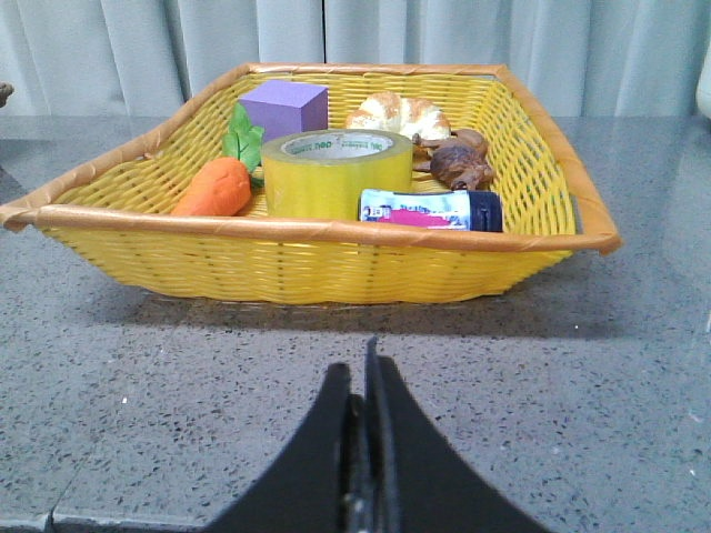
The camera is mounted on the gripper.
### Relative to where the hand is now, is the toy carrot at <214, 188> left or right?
Pretty sure it's left.

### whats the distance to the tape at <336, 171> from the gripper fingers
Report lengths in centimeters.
Around 25.1 centimeters to the tape at <336, 171>.

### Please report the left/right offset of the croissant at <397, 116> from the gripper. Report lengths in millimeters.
Best guess: 34 millimeters to the right.

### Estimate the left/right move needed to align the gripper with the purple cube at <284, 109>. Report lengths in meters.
0.063 meters to the left or so.

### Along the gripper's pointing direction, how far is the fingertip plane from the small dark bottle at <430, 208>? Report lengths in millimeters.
192 millimeters more.

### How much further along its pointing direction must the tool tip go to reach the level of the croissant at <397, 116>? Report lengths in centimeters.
40.5 centimeters.

